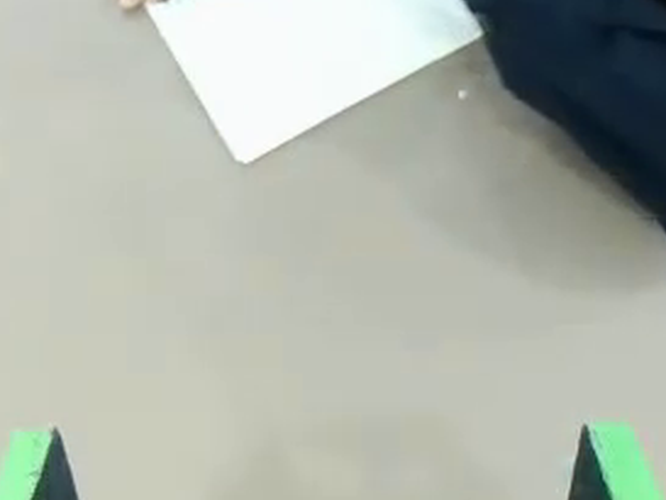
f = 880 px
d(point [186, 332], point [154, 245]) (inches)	2.5
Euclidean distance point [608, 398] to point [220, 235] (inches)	10.6
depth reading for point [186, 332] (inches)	21.9
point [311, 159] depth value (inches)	23.2
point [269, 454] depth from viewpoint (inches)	21.0
